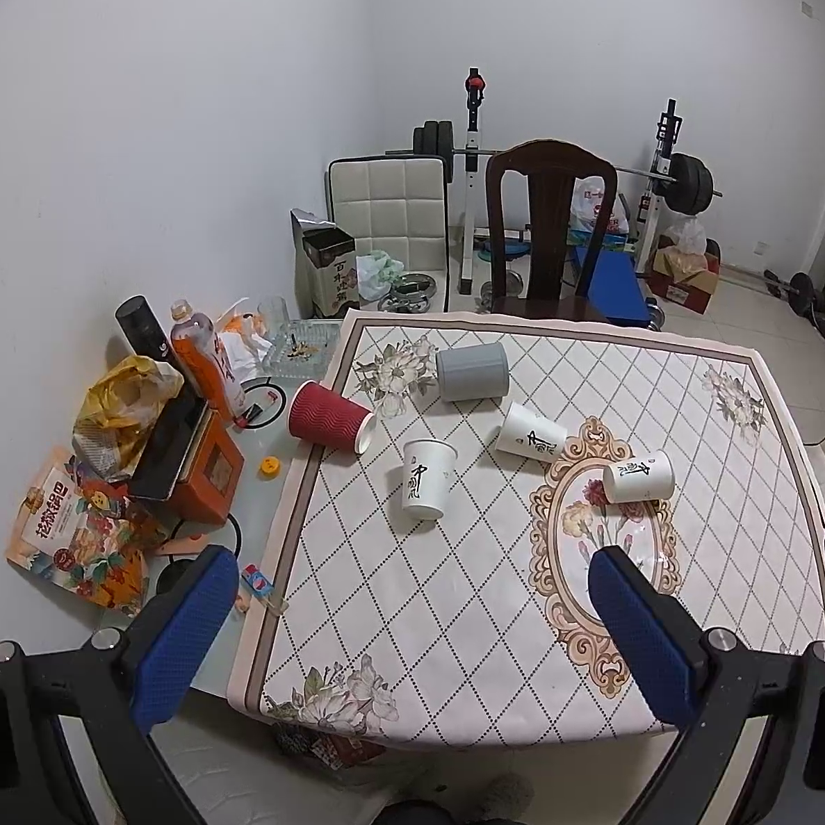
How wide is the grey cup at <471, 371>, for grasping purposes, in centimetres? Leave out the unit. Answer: 10.8
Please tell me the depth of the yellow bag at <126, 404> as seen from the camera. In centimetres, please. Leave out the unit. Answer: 49.4
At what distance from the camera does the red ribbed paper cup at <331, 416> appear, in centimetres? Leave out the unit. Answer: 58.5
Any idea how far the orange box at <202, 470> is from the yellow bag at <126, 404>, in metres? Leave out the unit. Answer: 0.149
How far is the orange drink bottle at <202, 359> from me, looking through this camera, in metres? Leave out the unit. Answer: 0.570
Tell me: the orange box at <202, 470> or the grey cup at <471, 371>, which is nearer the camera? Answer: orange box
